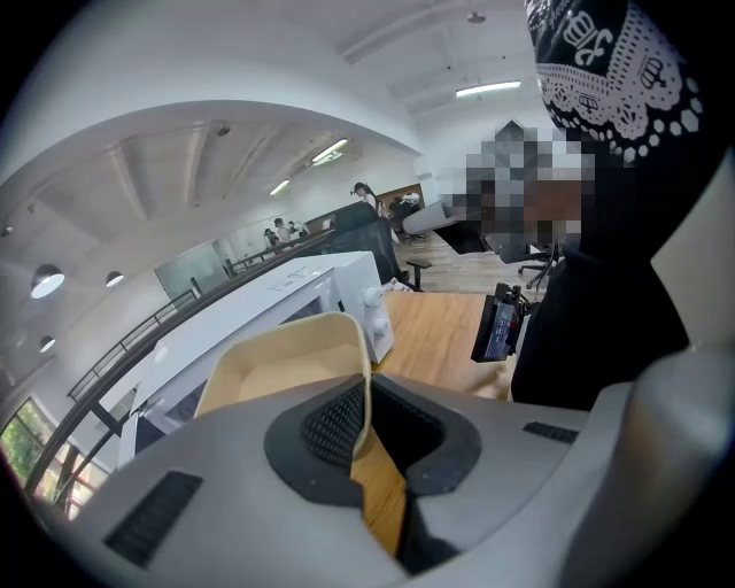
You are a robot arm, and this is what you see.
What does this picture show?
A gripper holds a pale yellow container beside a white microwave on a wooden table in a large, bright workspace.
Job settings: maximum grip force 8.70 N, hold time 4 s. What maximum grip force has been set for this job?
The maximum grip force is set to 8.70 N.
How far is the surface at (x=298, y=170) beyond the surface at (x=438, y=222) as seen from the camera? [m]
3.556
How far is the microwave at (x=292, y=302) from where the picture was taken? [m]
0.235
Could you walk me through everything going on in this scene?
A grey gripper with black textured pads holds the rim of a pale yellow, open container above a wooden table, next to a white microwave. A person in dark clothing with a black and white patterned cloth stands close by on the right, with part of the view pixelated. Behind them is a bright, white-walled indoor space with railings, ceiling lights, office chairs and a few people in the distance.
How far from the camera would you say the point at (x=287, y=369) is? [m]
0.156
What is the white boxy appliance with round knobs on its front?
A microwave
